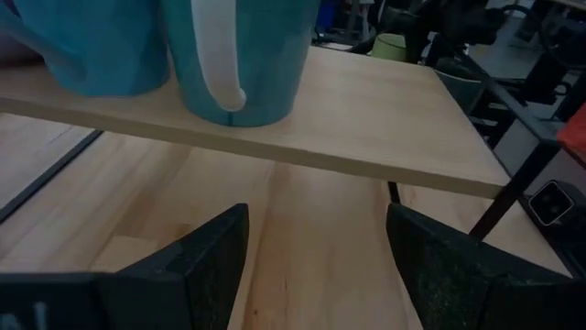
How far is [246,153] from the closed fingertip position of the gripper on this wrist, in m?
0.08

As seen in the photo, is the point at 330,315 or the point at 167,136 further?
the point at 330,315

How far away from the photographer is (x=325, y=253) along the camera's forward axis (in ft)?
0.97

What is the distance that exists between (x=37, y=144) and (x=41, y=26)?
0.870ft

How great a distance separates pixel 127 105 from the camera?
0.18m

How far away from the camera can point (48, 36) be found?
0.16 m

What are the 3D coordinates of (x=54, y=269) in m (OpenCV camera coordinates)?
(-0.201, 0.084, 0.245)

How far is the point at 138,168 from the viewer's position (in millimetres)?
349

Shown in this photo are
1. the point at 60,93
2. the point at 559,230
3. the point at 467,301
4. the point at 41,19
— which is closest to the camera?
the point at 467,301

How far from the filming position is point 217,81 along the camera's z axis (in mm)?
127

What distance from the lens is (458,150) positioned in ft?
0.66

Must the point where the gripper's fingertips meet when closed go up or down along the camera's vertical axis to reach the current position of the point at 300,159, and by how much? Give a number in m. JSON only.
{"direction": "up", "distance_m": 0.025}

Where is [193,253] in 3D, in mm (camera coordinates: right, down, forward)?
(-23, 19, 68)

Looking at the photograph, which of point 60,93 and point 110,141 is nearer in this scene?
point 60,93

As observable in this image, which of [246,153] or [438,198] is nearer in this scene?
[246,153]

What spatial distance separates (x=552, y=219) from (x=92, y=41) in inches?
19.12

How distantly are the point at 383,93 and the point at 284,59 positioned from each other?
0.412 feet

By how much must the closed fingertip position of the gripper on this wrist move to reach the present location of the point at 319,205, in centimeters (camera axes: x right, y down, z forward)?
(1.8, 2.4, 23.6)

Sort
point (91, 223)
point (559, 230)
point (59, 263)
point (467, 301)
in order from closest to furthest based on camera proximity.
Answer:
point (467, 301) < point (59, 263) < point (91, 223) < point (559, 230)

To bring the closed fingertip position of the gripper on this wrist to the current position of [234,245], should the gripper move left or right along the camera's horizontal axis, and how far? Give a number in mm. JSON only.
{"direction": "left", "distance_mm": 28}

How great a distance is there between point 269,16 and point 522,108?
155 mm

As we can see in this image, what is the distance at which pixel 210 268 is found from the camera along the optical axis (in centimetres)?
7.0

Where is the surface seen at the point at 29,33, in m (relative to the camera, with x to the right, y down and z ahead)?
(-0.125, -0.063, 0.138)

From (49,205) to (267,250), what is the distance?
0.22m

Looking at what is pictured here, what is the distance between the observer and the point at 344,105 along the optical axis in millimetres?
228

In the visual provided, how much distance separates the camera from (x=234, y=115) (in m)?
0.17
